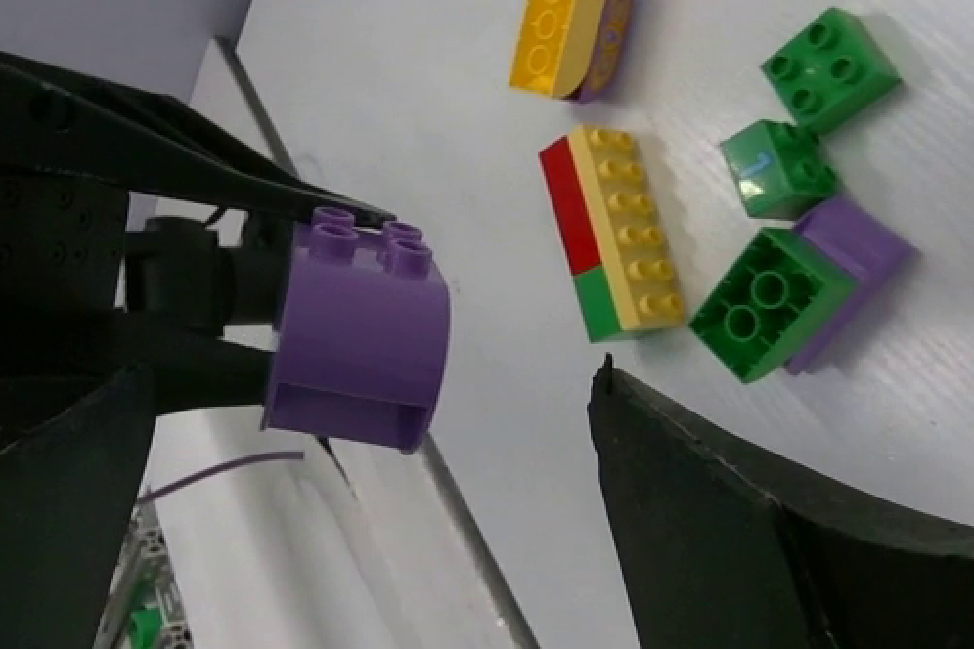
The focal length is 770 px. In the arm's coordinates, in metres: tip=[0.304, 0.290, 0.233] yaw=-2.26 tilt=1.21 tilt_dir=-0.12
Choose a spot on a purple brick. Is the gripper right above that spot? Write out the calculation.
Purple brick: at (351, 331)
Spot straight below the gripper: (886, 348)
Gap right in the picture: about 0.001 m
Gap up in the picture: about 0.010 m
Picture right, in the arm's axes = (cos(yaw), sin(yaw)) = (cos(-2.26), sin(-2.26)) = (-0.636, -0.772)
Picture up, in the arm's axes = (-sin(yaw), cos(yaw)) = (0.772, -0.636)
Move = gap right * picture right + gap up * picture up = 0.001 * (-0.636, -0.772) + 0.010 * (0.772, -0.636) = (0.007, -0.007) m
Target = tip + move = (0.304, 0.290) + (0.007, -0.007) = (0.311, 0.283) m
Length of the move = sqrt(0.007^2 + (-0.007)^2) = 0.010 m
Lined up (within 0.02 m)? 0.010 < 0.02, so yes
